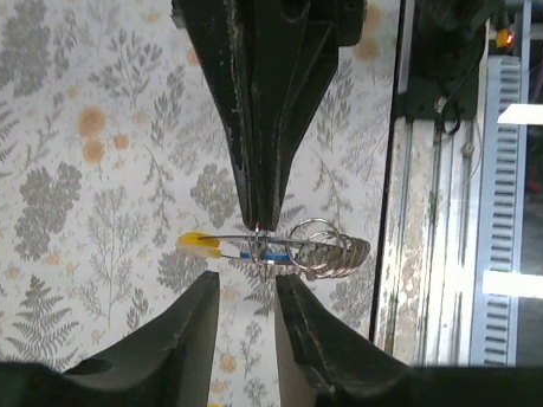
Q1. Taking 100 cm as the threshold, is the spot at pixel <159, 147> beyond it from the camera?
A1. no

Q2. How much distance separates the camera from the spot at pixel <215, 73> (cm)?
A2. 15 cm

Q3. Given the spot at pixel <71, 102> and the spot at pixel <506, 68>, return the one closer to the camera.
A3. the spot at pixel <506, 68>

Q4. How far from the camera would you say the spot at pixel <446, 63> is (cm)?
A4. 50 cm

Q5. Roughly how far is the spot at pixel <421, 269> from the spot at pixel <506, 68> in the actual scene (cm)?
A5. 23 cm

Q6. If I'm looking through this camera, how far away is the spot at pixel <534, 308> (cm)?
A6. 44 cm

Q7. What is the distance between the spot at pixel <215, 73> and the spot at pixel <71, 102>, measured point to point (cm)?
A7. 52 cm

Q8. What's the distance from my viewpoint to the spot at pixel <421, 269> (cm)?
A8. 46 cm

